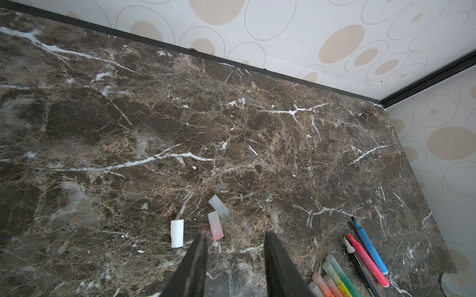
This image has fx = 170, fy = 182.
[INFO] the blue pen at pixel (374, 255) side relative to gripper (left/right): Right.
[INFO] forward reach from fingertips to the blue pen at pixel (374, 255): 0.155 meters.
